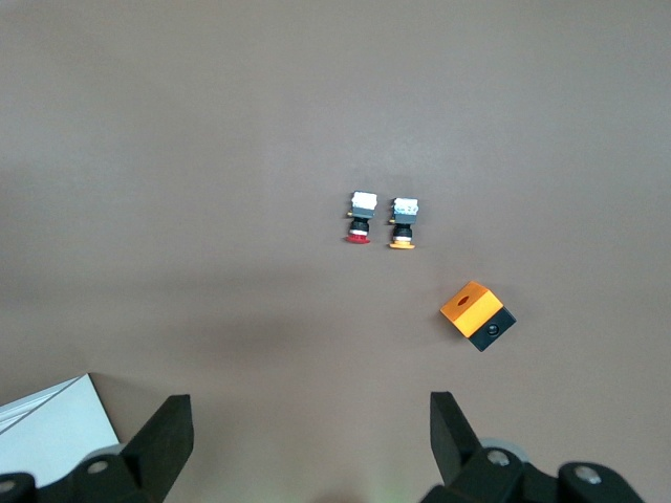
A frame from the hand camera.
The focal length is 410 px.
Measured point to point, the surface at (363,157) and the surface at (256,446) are 515 millimetres apart.
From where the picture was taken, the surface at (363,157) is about 629 millimetres away.
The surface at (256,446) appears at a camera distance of 689 millimetres.
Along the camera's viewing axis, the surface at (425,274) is 657 millimetres out.
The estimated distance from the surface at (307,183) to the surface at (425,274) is 236 millimetres.
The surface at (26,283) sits 641 millimetres from the camera.
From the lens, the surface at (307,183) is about 633 millimetres away.
